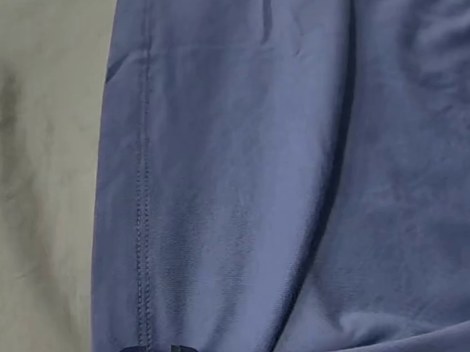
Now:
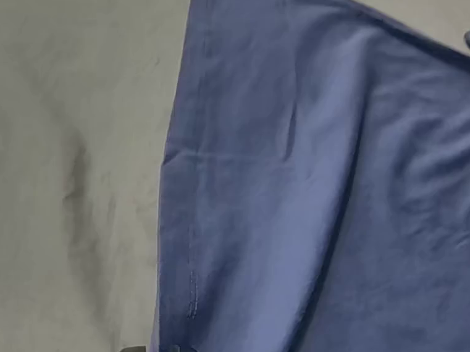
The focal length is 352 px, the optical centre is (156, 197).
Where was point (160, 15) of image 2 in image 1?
out of view
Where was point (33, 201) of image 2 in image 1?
out of view
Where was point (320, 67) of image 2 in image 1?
out of view
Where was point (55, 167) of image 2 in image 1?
out of view
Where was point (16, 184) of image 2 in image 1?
out of view
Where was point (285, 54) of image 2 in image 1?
out of view
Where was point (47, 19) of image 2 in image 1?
out of view
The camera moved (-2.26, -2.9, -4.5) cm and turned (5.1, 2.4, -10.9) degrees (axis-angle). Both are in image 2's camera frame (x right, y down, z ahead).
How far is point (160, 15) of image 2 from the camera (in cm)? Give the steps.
In image 1: out of view, so can't triangulate
Depth ≈ 27.8 cm
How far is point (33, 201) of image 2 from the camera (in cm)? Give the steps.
In image 1: out of view, so can't triangulate
Depth ≈ 18.4 cm
